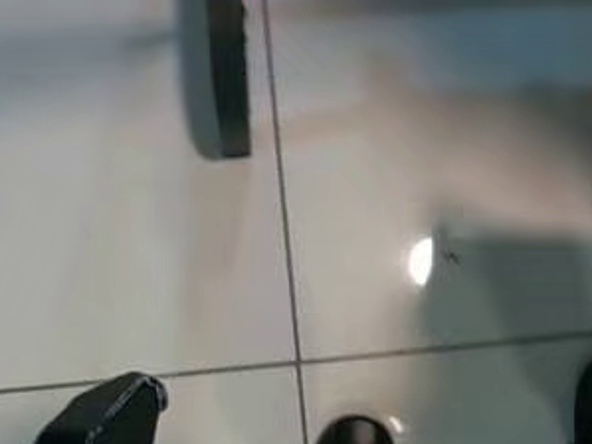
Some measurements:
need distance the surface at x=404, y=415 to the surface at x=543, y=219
20cm
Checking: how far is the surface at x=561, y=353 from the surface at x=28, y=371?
42cm
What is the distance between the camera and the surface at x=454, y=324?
64cm
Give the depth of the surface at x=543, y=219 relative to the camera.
65cm
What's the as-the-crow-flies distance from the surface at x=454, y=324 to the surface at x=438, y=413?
7cm
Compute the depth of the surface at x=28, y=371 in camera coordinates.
62cm
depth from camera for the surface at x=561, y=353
63cm
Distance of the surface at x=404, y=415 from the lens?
62cm
